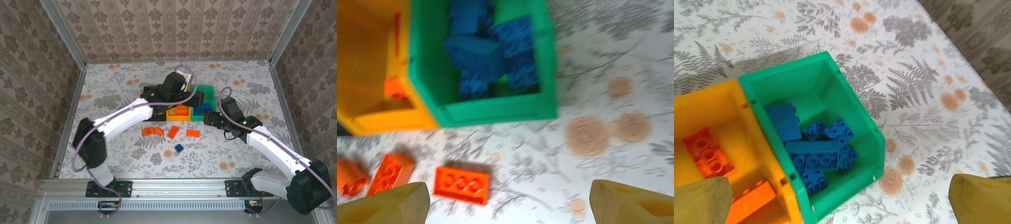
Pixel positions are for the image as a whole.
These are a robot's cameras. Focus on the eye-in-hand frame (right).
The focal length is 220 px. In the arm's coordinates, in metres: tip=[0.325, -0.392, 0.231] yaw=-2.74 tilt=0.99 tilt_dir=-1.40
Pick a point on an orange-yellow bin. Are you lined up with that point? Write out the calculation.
Orange-yellow bin: at (688, 105)
Spot straight below the gripper: (792, 207)
Error right in the picture ~ -0.113 m
Error up in the picture ~ 0.090 m
Picture right, in the arm's axes = (cos(yaw), sin(yaw)) = (cos(-2.74), sin(-2.74)) = (-0.920, -0.391)
Picture up, in the arm's axes = (-sin(yaw), cos(yaw)) = (0.391, -0.920)
Move = error right * picture right + error up * picture up = -0.113 * (-0.920, -0.391) + 0.090 * (0.391, -0.920) = (0.139, -0.039) m
Goal = tip + move = (0.325, -0.392) + (0.139, -0.039) = (0.464, -0.431) m
Length of the move = sqrt(0.139**2 + (-0.039)**2) = 0.144 m
Lined up (within 0.02 m)? 0.144 >= 0.02, so no
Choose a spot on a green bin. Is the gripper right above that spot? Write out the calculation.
Green bin: at (817, 71)
Spot straight below the gripper: (792, 207)
Error right in the picture ~ 0.022 m
Error up in the picture ~ 0.174 m
Picture right, in the arm's axes = (cos(yaw), sin(yaw)) = (cos(-2.74), sin(-2.74)) = (-0.920, -0.391)
Picture up, in the arm's axes = (-sin(yaw), cos(yaw)) = (0.391, -0.920)
Move = error right * picture right + error up * picture up = 0.022 * (-0.920, -0.391) + 0.174 * (0.391, -0.920) = (0.048, -0.169) m
Goal = tip + move = (0.325, -0.392) + (0.048, -0.169) = (0.373, -0.561) m
Length of the move = sqrt(0.048**2 + (-0.169)**2) = 0.176 m
Lined up (within 0.02 m)? 0.176 >= 0.02, so no
